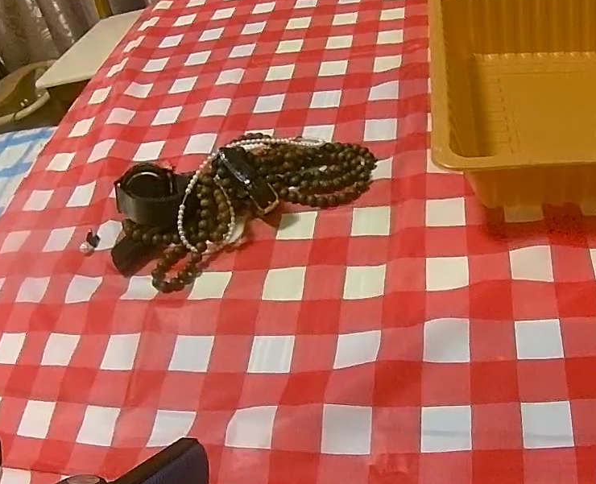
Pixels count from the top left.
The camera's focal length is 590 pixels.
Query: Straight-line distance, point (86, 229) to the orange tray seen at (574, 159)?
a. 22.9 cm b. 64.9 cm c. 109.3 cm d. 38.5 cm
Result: d
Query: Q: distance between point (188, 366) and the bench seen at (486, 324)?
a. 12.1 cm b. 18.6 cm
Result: b
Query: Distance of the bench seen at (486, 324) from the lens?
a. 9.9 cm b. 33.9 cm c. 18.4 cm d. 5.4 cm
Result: b
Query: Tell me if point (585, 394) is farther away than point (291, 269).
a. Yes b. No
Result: b
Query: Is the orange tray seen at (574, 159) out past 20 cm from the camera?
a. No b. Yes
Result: b
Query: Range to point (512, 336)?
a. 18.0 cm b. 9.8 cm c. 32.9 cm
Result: c
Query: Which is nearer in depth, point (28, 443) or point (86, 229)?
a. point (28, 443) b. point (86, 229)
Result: a
